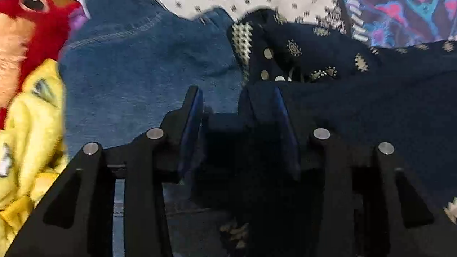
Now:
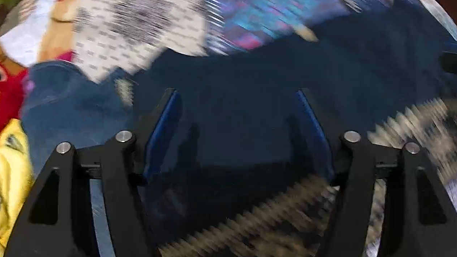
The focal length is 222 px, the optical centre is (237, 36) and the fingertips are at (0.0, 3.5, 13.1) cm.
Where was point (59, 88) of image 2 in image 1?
[127, 23]
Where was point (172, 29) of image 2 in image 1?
out of view
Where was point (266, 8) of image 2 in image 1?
out of view
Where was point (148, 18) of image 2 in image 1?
out of view
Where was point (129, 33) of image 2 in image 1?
out of view
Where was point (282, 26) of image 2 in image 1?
out of view
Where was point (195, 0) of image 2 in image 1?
out of view
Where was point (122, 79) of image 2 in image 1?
[243, 23]
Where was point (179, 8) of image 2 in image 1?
out of view
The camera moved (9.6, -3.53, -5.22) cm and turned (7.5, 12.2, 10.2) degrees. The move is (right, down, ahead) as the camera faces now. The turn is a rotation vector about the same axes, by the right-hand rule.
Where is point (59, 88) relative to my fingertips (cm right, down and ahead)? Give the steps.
Match in image 1: (127, 23)
Lens distortion: too large to triangulate
Depth by eye ≈ 20.8 cm
Right of the camera ≈ -22.7 cm
Down from the camera ≈ 6.7 cm
From the fingertips = (right, down, depth) - fingertips = (-22.7, 6.7, 20.8) - (0.0, 3.5, 13.1) = (-22.7, 3.2, 7.7) cm
Between the fingers? no
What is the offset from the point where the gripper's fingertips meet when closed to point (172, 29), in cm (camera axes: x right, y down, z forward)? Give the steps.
Match in image 1: out of view, so can't triangulate
Depth by eye ≈ 34.1 cm
Right of the camera ≈ -10.3 cm
Down from the camera ≈ -1.1 cm
From the fingertips = (right, down, depth) - fingertips = (-10.3, -1.1, 34.1) - (0.0, 3.5, 13.1) = (-10.3, -4.6, 21.0) cm
Between the fingers? no
